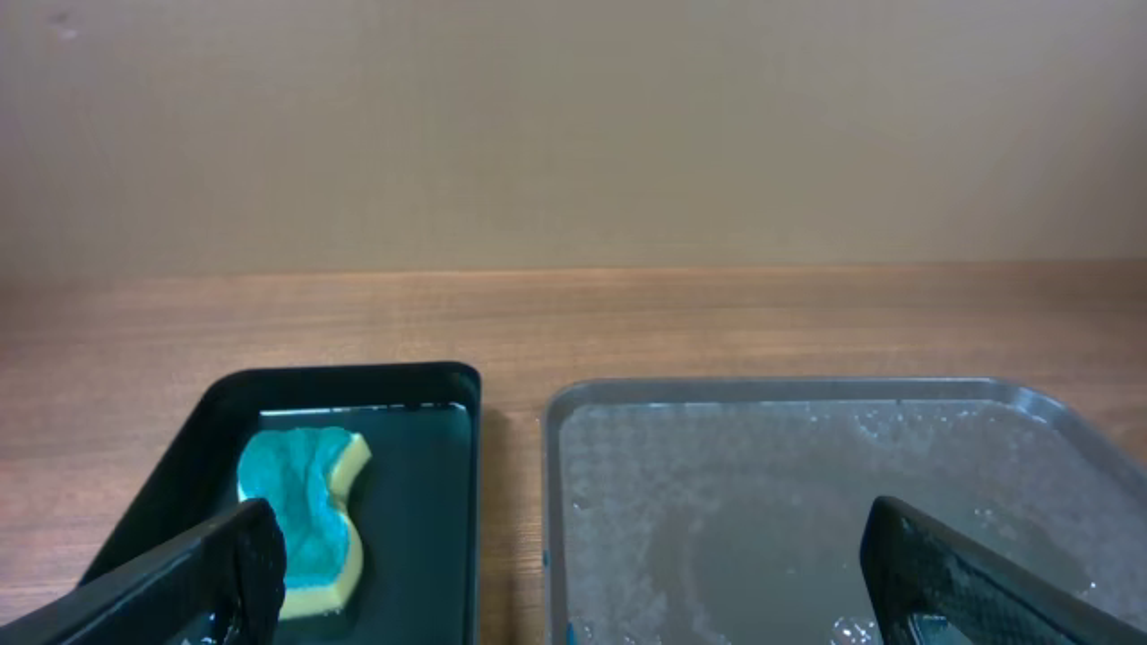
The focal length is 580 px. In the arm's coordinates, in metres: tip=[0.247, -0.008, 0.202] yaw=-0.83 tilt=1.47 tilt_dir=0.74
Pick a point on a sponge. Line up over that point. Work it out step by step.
Sponge: at (300, 464)
Spot straight below the gripper: below the picture
Error right in the picture: about -0.159 m
Error up in the picture: about 0.186 m
Picture right, in the arm's axes = (cos(yaw), sin(yaw)) = (cos(-0.83), sin(-0.83)) = (0.675, -0.738)
Picture up, in the arm's axes = (-sin(yaw), cos(yaw)) = (0.738, 0.675)
Move = error right * picture right + error up * picture up = -0.159 * (0.675, -0.738) + 0.186 * (0.738, 0.675) = (0.030, 0.243) m
New position = tip + move = (0.247, -0.008) + (0.030, 0.243) = (0.277, 0.235) m
Distance to move = sqrt(0.030^2 + 0.243^2) = 0.245 m
Lined up already (within 0.02 m)? 0.245 >= 0.02, so no
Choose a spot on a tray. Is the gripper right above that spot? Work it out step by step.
Tray: at (719, 475)
Spot straight below the gripper: below the picture
Error right in the picture: about 0.104 m
Error up in the picture: about 0.218 m
Picture right, in the arm's axes = (cos(yaw), sin(yaw)) = (cos(-0.83), sin(-0.83)) = (0.675, -0.738)
Picture up, in the arm's axes = (-sin(yaw), cos(yaw)) = (0.738, 0.675)
Move = error right * picture right + error up * picture up = 0.104 * (0.675, -0.738) + 0.218 * (0.738, 0.675) = (0.231, 0.070) m
New position = tip + move = (0.247, -0.008) + (0.231, 0.070) = (0.478, 0.062) m
Distance to move = sqrt(0.231^2 + 0.070^2) = 0.241 m
Lined up (within 0.02 m)? 0.241 >= 0.02, so no
